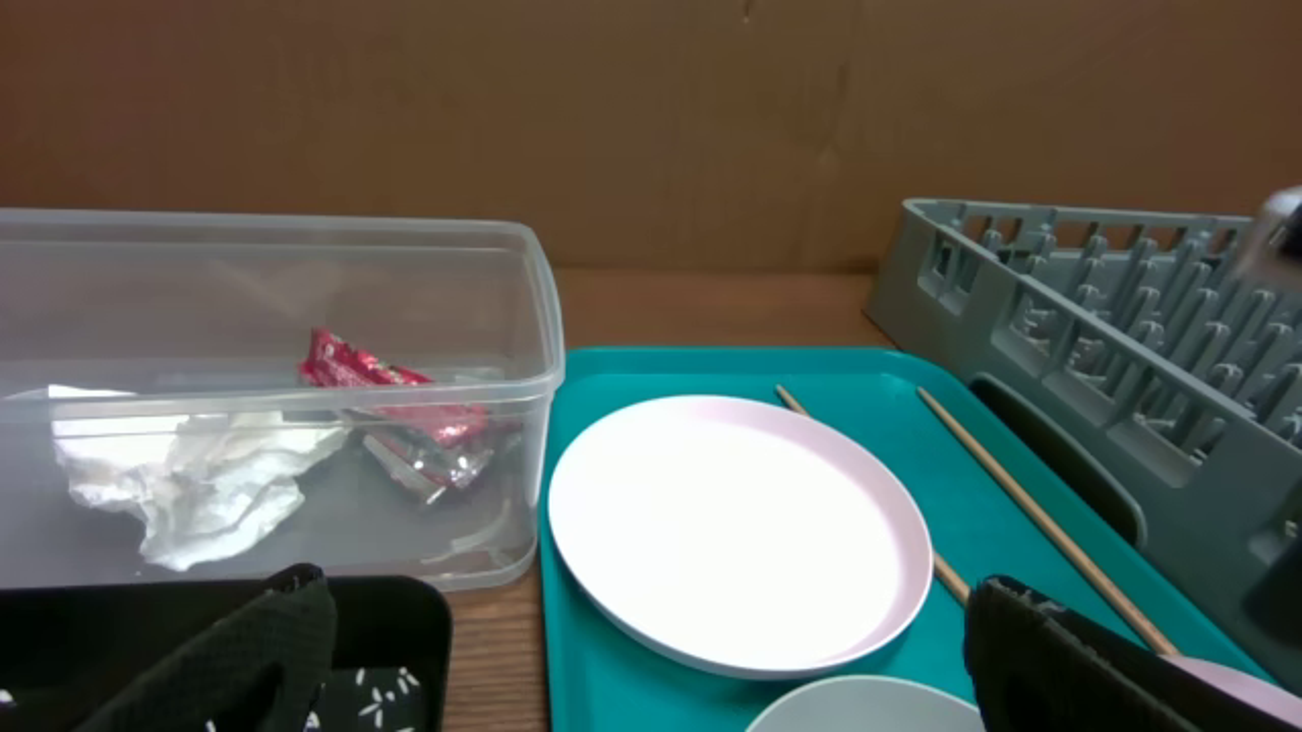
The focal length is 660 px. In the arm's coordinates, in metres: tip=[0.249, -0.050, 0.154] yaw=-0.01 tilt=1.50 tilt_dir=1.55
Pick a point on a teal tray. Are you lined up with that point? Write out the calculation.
Teal tray: pixel (621, 690)
Going straight down, the gripper lands: below the image
Error right in the image ≈ 0.008 m
Error up in the image ≈ 0.094 m
Image right, in the arm's axes = (cos(yaw), sin(yaw)) = (cos(-0.01), sin(-0.01)) = (1.000, -0.010)
Image up, in the arm's axes = (-sin(yaw), cos(yaw)) = (0.010, 1.000)
Move = error right × image right + error up × image up = 0.008 × (1.000, -0.010) + 0.094 × (0.010, 1.000) = (0.009, 0.094) m
Target = tip + move = (0.249, -0.050) + (0.009, 0.094) = (0.258, 0.044) m
Distance to move = √(0.009² + 0.094²) = 0.094 m
Lined up (within 0.02 m)? 0.094 ≥ 0.02, so no
